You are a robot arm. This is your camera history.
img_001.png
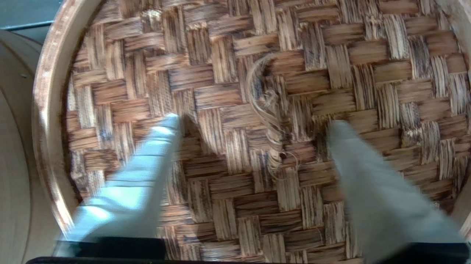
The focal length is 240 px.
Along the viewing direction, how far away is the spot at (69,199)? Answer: Maybe 5.7 in.
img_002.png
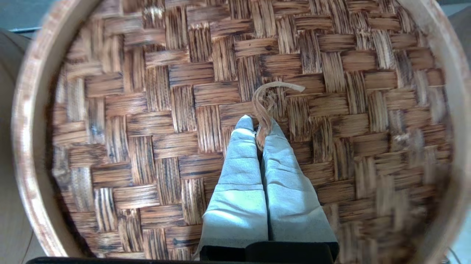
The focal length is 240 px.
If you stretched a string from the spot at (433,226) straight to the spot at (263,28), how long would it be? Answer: ~6.5 in
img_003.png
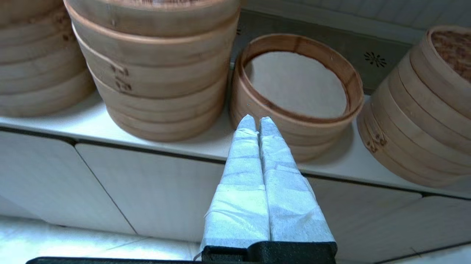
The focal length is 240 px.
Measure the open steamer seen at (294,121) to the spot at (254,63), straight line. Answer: Roughly 7.6 in in a straight line.
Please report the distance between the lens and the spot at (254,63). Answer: 21.0 in from the camera.
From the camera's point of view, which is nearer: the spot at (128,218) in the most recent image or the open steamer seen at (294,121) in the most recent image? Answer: the open steamer seen at (294,121) in the most recent image
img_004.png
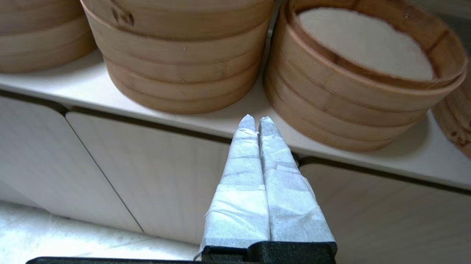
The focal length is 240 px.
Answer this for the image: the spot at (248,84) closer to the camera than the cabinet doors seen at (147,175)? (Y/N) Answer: Y
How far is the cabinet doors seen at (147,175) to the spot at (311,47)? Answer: 17.7 in
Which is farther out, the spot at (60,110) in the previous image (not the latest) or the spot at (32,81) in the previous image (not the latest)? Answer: The spot at (60,110) in the previous image (not the latest) sits farther back.
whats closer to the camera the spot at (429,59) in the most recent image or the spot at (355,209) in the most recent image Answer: The spot at (429,59) in the most recent image sits closer.
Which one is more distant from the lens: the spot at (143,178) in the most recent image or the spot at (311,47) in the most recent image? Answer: Probably the spot at (143,178) in the most recent image.
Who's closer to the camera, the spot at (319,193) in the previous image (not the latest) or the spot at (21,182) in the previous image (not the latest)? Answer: I'd say the spot at (319,193) in the previous image (not the latest).
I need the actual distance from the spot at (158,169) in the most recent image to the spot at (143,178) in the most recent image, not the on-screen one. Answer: I'd say 3.3 in.
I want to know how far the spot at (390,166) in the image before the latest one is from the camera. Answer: That's 20.9 in.
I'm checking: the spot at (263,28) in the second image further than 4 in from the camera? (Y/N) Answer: Y
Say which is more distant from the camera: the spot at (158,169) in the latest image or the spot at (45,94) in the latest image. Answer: The spot at (158,169) in the latest image is more distant.
